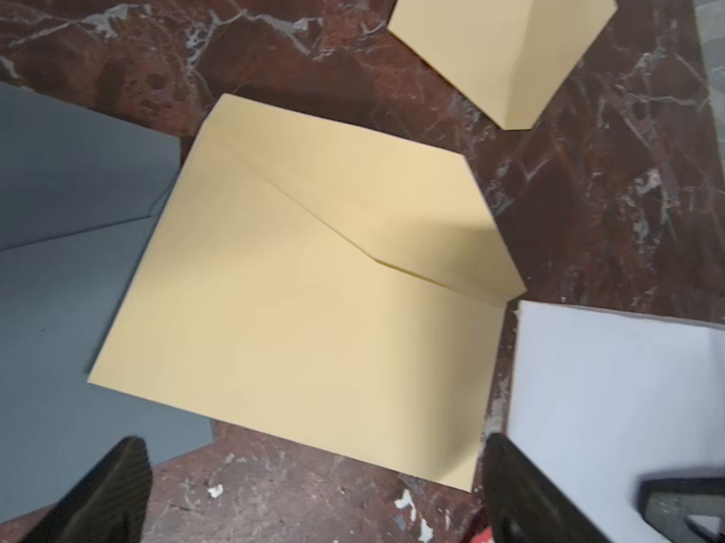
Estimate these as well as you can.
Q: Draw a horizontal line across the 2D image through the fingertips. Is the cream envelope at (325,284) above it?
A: yes
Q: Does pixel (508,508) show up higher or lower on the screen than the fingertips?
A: lower
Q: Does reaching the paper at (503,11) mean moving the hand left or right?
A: right
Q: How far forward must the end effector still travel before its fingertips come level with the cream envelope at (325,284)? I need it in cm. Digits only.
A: 11.4
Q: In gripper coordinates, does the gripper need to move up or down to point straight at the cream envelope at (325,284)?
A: down
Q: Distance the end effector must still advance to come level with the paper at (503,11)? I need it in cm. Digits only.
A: 27.6
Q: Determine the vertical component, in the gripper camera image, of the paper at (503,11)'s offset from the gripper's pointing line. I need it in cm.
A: up by 7.9
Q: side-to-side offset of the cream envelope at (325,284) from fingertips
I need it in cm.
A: right by 0.4
